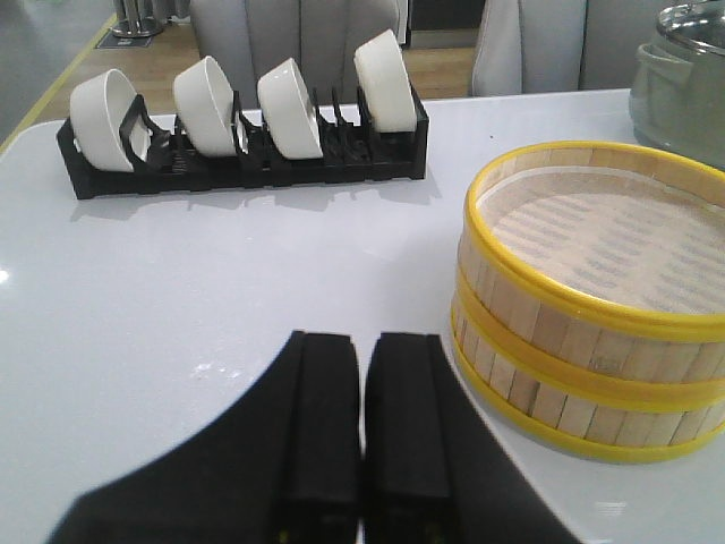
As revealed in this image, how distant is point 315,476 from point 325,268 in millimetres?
462

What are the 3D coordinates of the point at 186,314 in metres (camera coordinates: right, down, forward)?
(-0.154, 0.059, 0.485)

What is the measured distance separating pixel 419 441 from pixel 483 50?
96.1 centimetres

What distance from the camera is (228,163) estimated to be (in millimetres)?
645

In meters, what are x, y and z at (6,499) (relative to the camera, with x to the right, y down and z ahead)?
(-0.226, 0.160, 0.353)

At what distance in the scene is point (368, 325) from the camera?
474 mm

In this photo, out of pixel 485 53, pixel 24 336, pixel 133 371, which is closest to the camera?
pixel 133 371

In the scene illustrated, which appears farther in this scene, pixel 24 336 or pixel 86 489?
pixel 24 336

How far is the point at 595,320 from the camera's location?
0.315 meters

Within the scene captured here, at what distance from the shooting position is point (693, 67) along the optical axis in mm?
646

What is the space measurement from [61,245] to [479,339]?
1.400 ft

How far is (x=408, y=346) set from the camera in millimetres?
108

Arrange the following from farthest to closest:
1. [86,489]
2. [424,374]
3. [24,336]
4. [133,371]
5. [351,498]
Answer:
[24,336] > [133,371] > [86,489] > [424,374] > [351,498]

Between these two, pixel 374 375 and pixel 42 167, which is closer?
pixel 374 375

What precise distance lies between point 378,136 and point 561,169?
10.15 inches

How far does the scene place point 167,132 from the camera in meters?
0.703

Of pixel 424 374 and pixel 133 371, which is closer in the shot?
pixel 424 374

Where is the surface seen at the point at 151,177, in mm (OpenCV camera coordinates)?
(-238, -78, 626)

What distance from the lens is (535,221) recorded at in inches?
17.02

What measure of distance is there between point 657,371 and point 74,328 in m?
0.439

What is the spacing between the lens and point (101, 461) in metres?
0.374

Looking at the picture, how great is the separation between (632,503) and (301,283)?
0.308m

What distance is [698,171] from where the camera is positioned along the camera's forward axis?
1.439 feet
